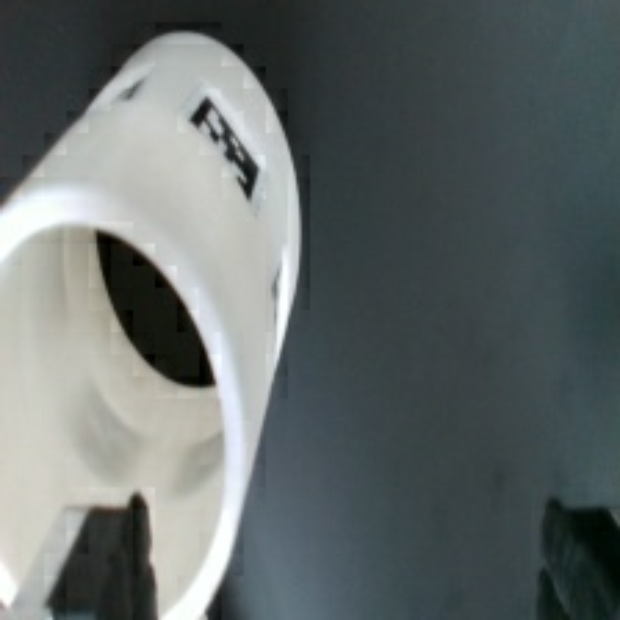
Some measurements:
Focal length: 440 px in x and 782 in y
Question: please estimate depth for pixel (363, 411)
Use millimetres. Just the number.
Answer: 203

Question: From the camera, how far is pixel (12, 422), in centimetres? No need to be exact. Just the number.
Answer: 11

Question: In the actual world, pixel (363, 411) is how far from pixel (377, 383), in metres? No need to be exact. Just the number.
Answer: 0.01

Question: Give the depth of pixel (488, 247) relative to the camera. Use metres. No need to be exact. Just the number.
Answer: 0.19

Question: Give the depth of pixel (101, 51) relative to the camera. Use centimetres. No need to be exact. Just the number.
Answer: 17

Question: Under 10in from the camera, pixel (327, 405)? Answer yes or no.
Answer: Yes.

